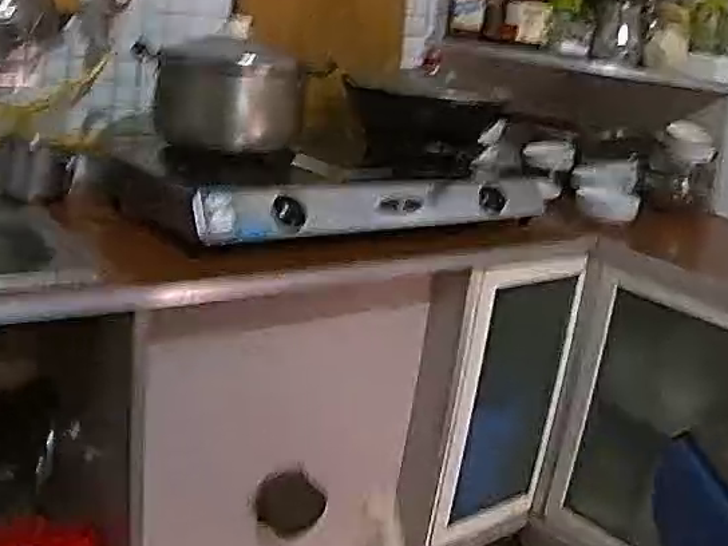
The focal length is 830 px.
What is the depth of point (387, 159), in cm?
149.9
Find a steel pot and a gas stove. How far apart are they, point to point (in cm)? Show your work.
Steel pot: at (228, 93), depth ≈ 123.0 cm
Gas stove: at (206, 201), depth ≈ 111.1 cm
Difference across the image ≈ 16.5 cm
Depth difference = 123.0 − 111.1 = 11.9 cm
Total distance = √(difference across the image² + depth difference²) = √(16.5² + 11.9²) = 20.3 cm
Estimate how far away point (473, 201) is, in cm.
139.7
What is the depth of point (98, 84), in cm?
148.8
